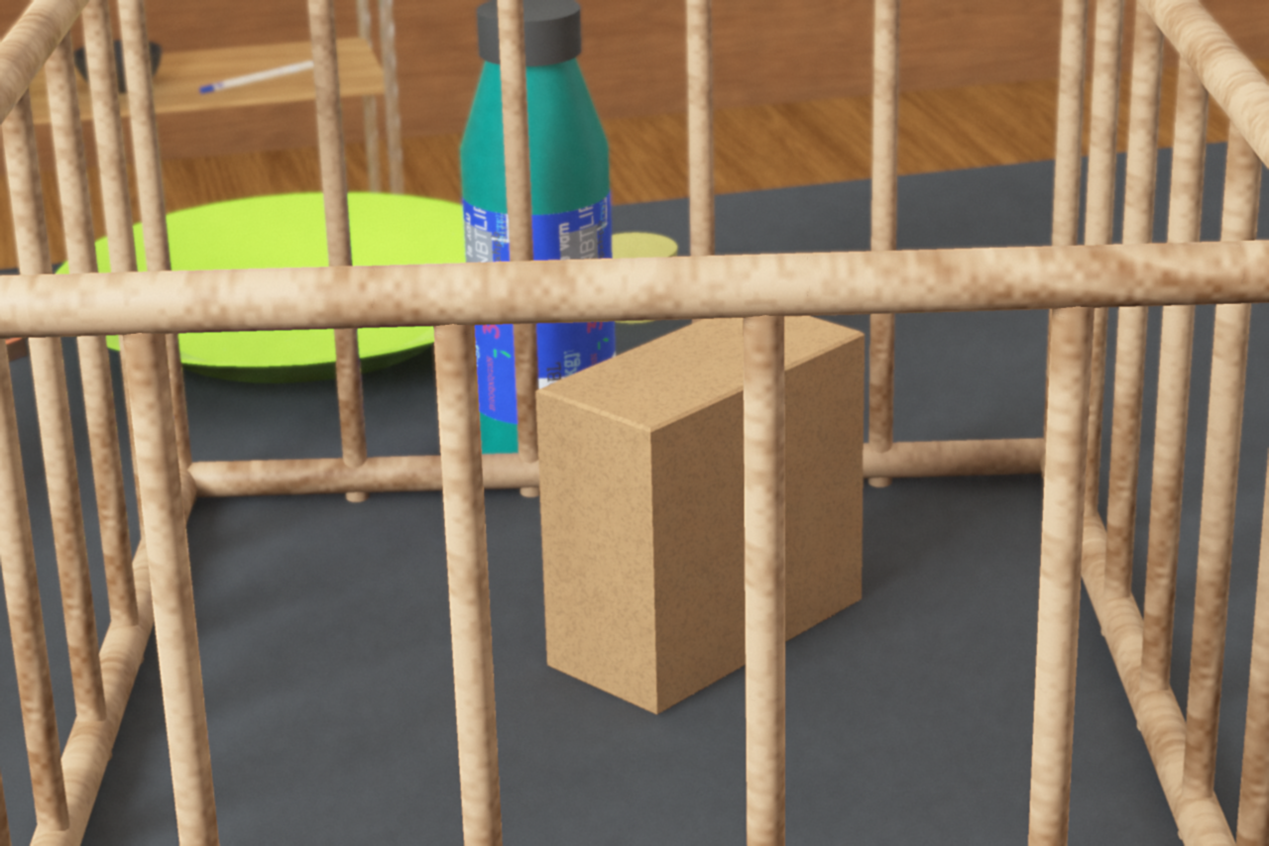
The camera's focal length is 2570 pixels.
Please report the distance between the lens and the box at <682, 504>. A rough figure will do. 62 cm.
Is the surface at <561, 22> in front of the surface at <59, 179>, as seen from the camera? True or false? False.
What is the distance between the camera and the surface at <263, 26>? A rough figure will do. 407 cm.
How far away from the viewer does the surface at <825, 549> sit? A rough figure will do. 67 cm.
